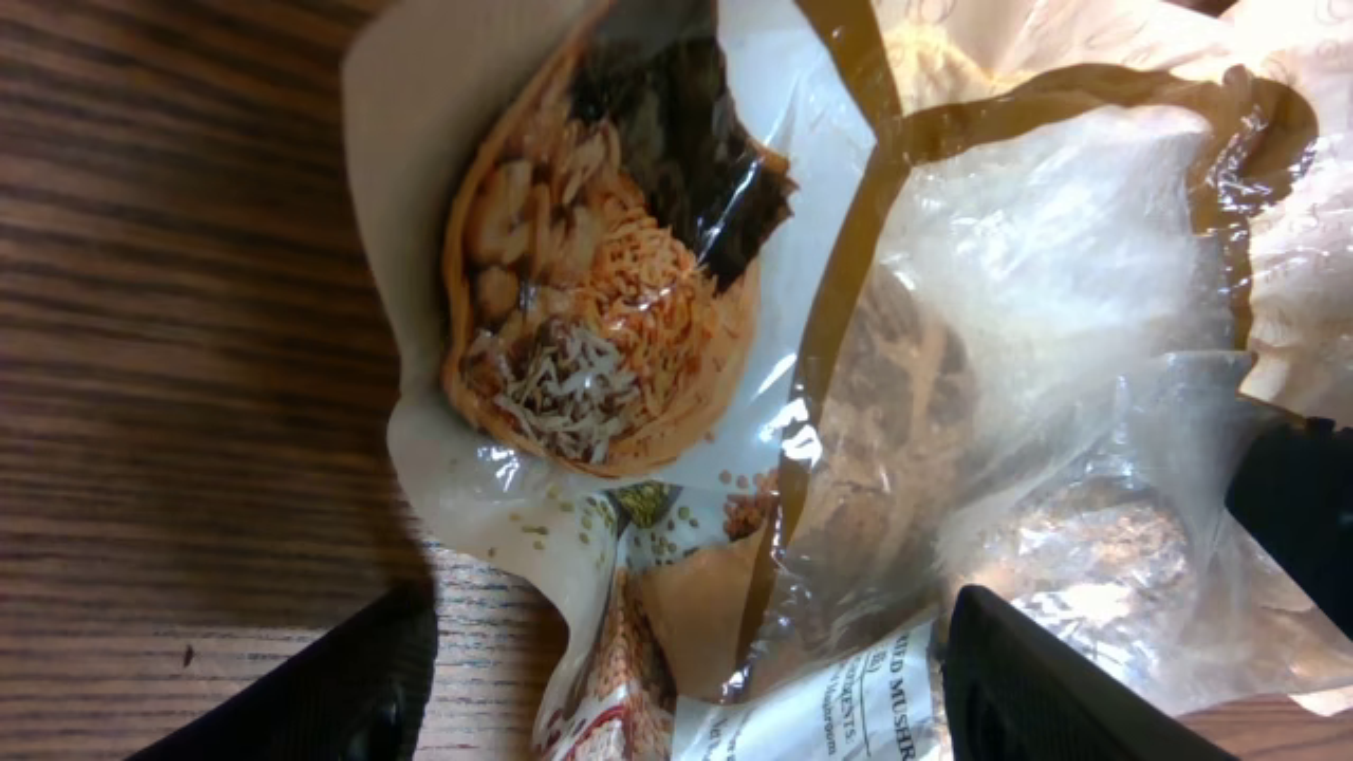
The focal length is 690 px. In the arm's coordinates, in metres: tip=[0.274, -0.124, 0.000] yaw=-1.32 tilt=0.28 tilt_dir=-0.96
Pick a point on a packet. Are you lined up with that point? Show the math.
Packet: pixel (1026, 157)
Spot straight below the gripper: (671, 625)
Error right in the picture ≈ 0.046 m
Error up in the picture ≈ 0.062 m
Picture right, in the arm's axes = (cos(yaw), sin(yaw)) = (cos(-1.32), sin(-1.32)) = (0.248, -0.969)
Picture up, in the arm's axes = (-sin(yaw), cos(yaw)) = (0.969, 0.248)
Move = error right × picture right + error up × picture up = 0.046 × (0.248, -0.969) + 0.062 × (0.969, 0.248) = (0.071, -0.029) m
New position = tip + move = (0.274, -0.124) + (0.071, -0.029) = (0.345, -0.153) m
Distance to move = √(0.071² + (-0.029)²) = 0.077 m
Lined up (within 0.02 m)? 0.077 ≥ 0.02, so no
